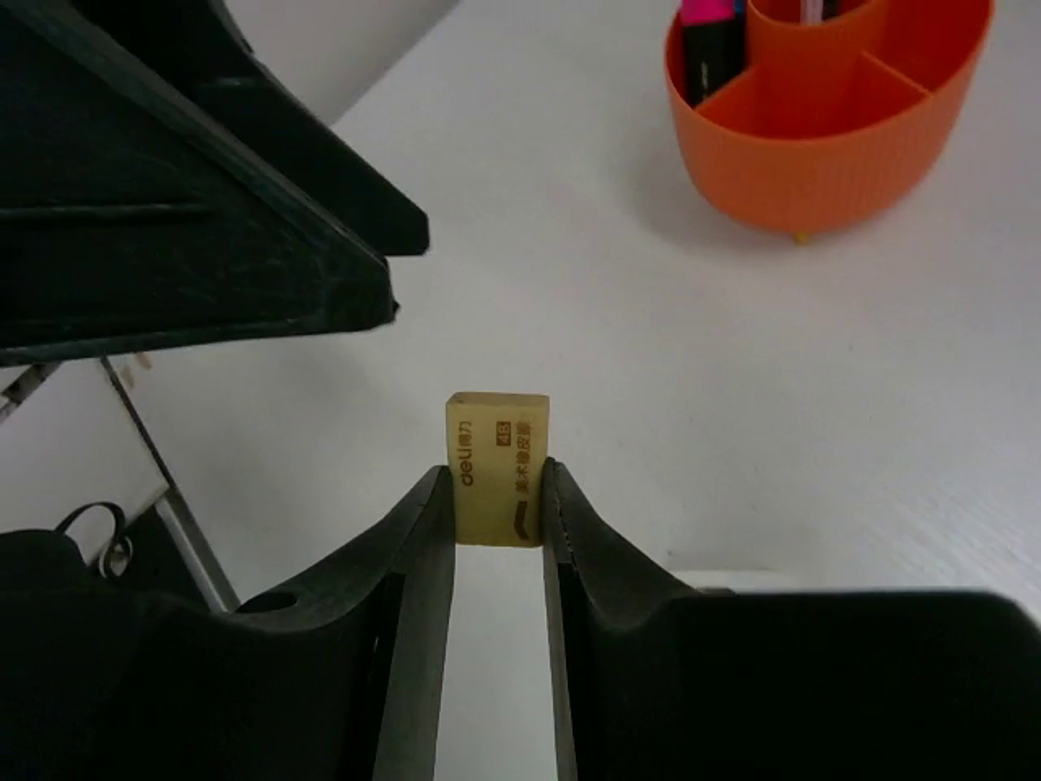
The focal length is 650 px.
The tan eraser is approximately 20 millimetres in width.
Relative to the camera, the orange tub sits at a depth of 315 millimetres.
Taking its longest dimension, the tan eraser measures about 34 millimetres.
